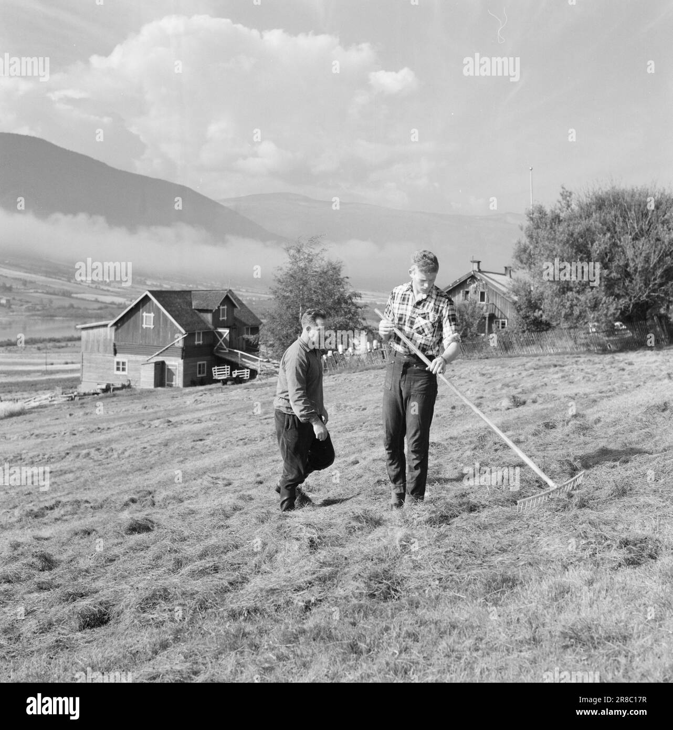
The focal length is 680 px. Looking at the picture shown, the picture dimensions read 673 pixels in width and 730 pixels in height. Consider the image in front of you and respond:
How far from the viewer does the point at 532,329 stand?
44.3 m

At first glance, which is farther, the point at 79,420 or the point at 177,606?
the point at 79,420

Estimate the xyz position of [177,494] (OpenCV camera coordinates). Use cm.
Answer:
(-256, 208, 1088)

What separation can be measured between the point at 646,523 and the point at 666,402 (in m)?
6.84

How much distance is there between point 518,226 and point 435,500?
3973 cm

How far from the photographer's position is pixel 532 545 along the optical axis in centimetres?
576

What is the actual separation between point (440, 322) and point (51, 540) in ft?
18.1

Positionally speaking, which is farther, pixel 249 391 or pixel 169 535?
pixel 249 391

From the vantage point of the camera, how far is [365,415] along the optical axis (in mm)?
18391

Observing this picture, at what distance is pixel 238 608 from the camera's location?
523 cm

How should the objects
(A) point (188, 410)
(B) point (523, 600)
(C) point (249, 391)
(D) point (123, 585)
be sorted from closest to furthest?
1. (B) point (523, 600)
2. (D) point (123, 585)
3. (A) point (188, 410)
4. (C) point (249, 391)

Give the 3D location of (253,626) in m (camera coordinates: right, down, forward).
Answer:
(-0.61, 1.90, 4.92)

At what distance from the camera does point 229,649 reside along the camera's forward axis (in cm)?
464

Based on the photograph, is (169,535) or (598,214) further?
(598,214)

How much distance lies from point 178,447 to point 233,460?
4.32 m

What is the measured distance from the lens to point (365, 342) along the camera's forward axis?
4900 centimetres

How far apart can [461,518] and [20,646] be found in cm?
400

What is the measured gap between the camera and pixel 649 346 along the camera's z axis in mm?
39031

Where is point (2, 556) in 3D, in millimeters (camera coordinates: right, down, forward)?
(-3803, 2181, 7715)

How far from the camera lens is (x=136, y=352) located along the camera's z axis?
59.3 metres

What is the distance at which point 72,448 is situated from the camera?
21484 mm

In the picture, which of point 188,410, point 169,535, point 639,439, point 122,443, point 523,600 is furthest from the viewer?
point 188,410

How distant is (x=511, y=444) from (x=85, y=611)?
4.30m
